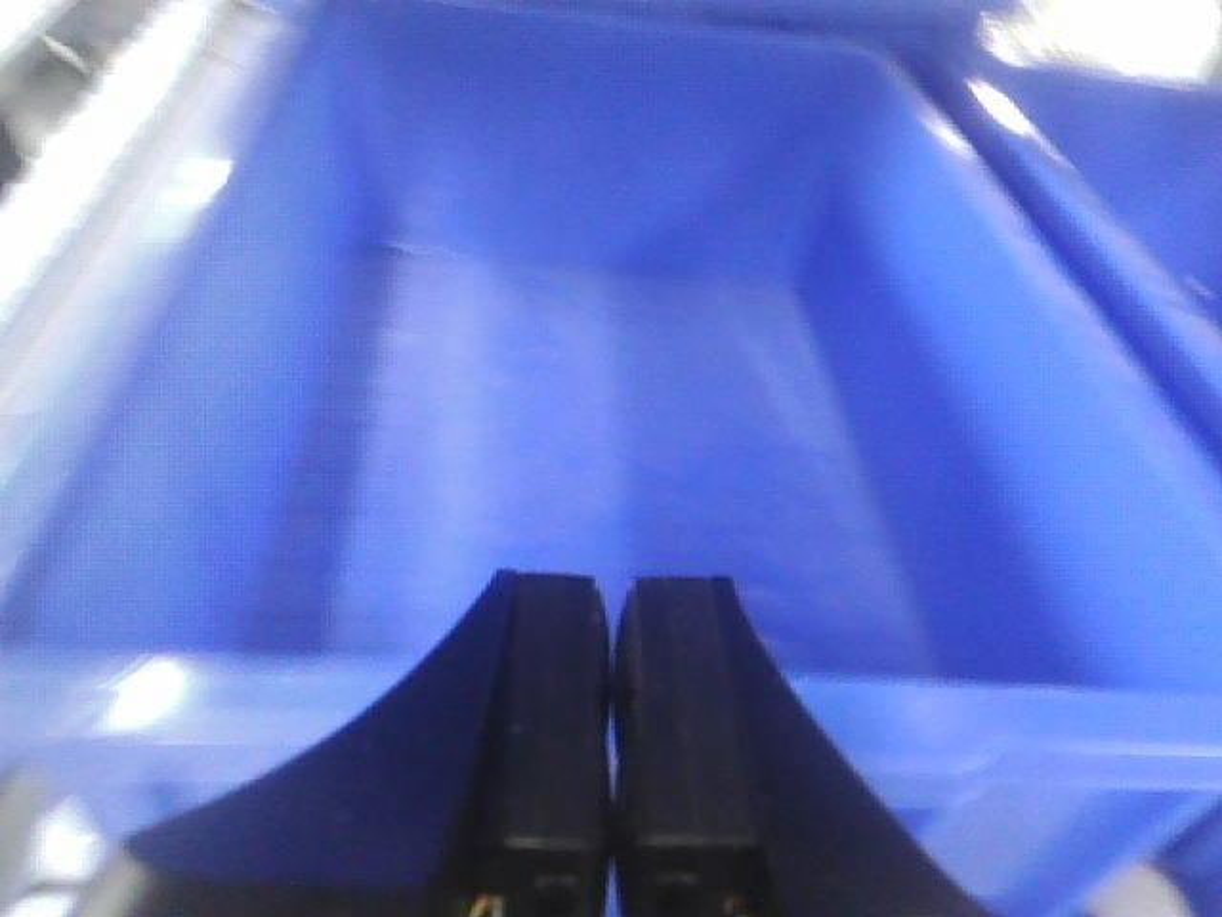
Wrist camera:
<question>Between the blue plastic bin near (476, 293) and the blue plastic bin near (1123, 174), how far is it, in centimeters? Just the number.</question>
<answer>44.7</answer>
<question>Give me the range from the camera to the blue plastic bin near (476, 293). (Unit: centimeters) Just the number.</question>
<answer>61.8</answer>
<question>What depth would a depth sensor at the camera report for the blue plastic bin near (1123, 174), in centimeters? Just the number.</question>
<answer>65.1</answer>
